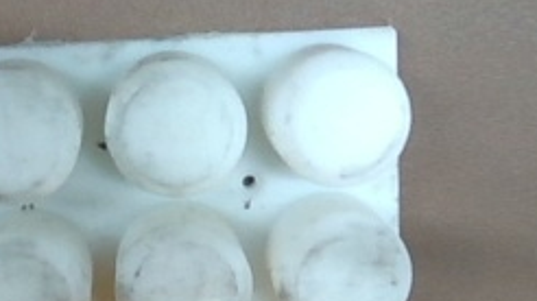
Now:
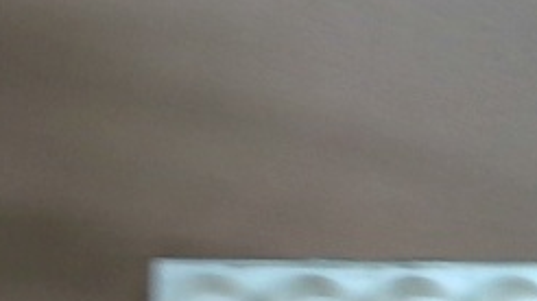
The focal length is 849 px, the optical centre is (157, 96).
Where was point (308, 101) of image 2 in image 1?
out of view
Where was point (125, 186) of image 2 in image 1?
out of view
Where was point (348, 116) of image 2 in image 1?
out of view
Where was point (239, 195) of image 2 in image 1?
out of view
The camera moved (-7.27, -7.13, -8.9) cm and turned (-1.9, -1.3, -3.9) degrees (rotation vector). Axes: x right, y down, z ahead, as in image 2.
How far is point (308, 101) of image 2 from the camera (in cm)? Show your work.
In image 1: out of view, so can't triangulate
Depth: about 25.8 cm
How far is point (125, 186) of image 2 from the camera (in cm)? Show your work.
In image 1: out of view, so can't triangulate
Depth: about 26.2 cm
